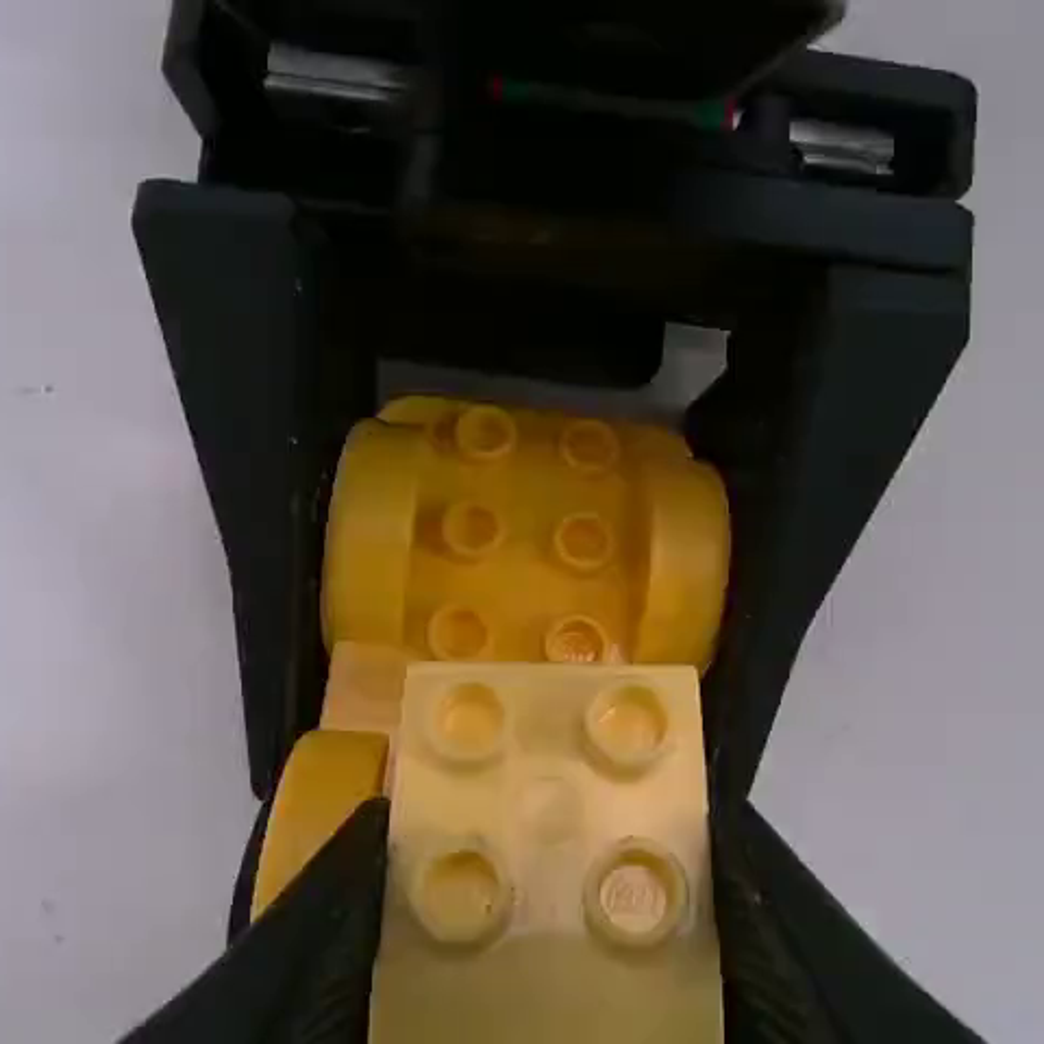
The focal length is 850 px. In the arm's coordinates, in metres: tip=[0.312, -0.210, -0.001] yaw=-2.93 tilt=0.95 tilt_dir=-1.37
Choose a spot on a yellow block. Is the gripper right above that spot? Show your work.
Yellow block: at (551, 875)
Where the gripper would land: (551, 838)
Offset right in the picture ≈ 0.000 m
Offset up in the picture ≈ -0.005 m
Picture right, in the arm's axes = (cos(yaw), sin(yaw)) = (cos(-2.93), sin(-2.93)) = (-0.978, -0.210)
Picture up, in the arm's axes = (-sin(yaw), cos(yaw)) = (0.210, -0.978)
Move = offset right × picture right + offset up × picture up = 0.000 × (-0.978, -0.210) + (-0.005) × (0.210, -0.978) = (-0.001, 0.005) m
New position = tip + move = (0.312, -0.210) + (-0.001, 0.005) = (0.311, -0.205) m
Length of the move = √((-0.001)² + 0.005²) = 0.005 m
Lined up (within 0.02 m)? 0.005 < 0.02, so yes
